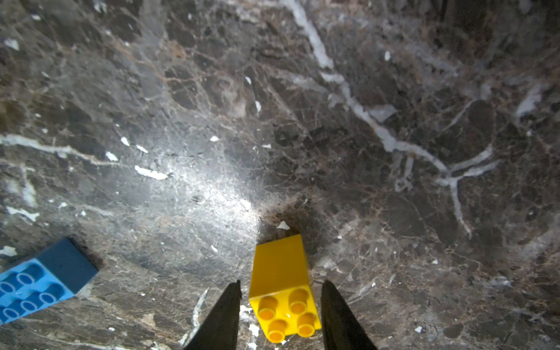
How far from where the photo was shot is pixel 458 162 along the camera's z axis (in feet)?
0.372

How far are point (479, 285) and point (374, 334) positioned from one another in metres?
0.087

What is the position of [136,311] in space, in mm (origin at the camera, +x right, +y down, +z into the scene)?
(-114, 100, 159)

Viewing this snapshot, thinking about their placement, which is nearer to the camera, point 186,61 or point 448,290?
point 186,61

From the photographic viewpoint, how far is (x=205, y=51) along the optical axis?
94mm

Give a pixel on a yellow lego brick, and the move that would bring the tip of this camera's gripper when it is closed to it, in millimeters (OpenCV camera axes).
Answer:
[283,290], offset (3, 1, 3)

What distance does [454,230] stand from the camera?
130mm

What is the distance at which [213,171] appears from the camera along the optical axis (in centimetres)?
11.6

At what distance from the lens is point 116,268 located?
5.63 inches

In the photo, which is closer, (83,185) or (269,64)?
(269,64)

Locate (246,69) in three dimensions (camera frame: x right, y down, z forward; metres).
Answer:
(-0.015, -0.051, 0.097)

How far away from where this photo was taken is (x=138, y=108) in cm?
10.3

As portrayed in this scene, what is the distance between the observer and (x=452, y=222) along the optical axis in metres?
0.128

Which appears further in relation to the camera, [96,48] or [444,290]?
[444,290]

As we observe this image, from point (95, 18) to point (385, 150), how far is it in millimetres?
156

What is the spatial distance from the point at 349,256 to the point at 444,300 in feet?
0.298

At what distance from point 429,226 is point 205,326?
14.0 centimetres

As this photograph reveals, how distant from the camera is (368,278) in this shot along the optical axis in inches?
5.73
